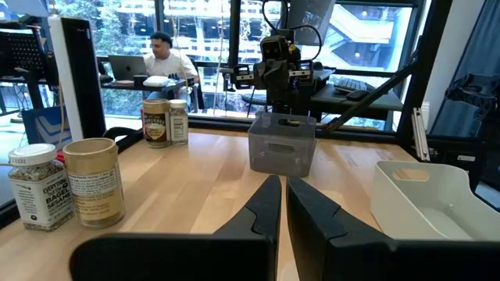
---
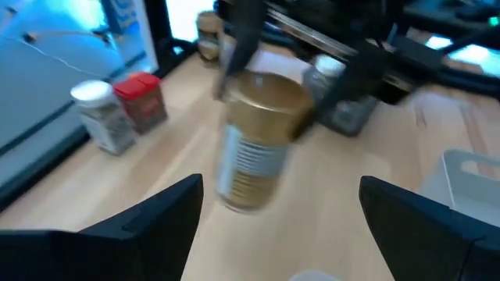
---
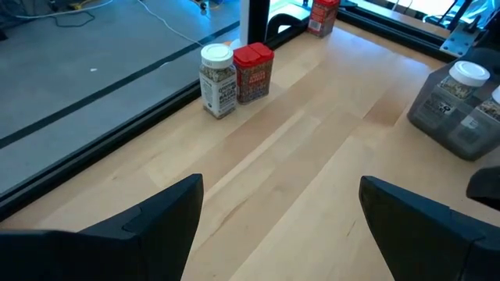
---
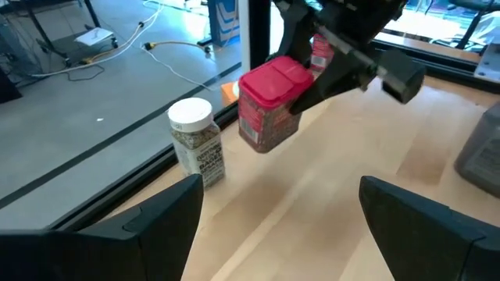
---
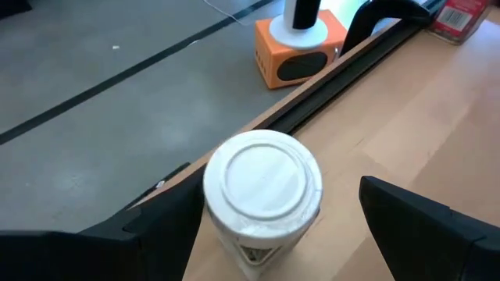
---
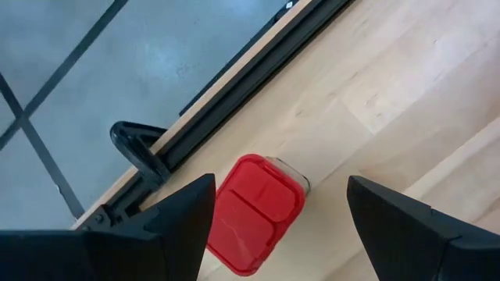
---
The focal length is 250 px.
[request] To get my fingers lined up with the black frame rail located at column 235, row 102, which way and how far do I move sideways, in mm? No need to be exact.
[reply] left: 26 millimetres
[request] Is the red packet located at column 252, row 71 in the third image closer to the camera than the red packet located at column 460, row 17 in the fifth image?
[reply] nope
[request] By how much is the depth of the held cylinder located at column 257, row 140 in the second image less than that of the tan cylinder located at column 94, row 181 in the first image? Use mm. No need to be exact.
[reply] 148 millimetres
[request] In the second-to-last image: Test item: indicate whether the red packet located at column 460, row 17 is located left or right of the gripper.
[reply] right
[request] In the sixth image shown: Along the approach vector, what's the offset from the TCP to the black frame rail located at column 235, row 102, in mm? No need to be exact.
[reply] approx. 130 millimetres
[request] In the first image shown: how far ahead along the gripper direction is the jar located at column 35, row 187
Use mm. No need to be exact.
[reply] approx. 172 millimetres
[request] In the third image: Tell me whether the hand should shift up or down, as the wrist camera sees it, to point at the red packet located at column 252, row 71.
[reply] up
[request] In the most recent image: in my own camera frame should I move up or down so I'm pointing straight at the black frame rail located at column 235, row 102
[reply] up
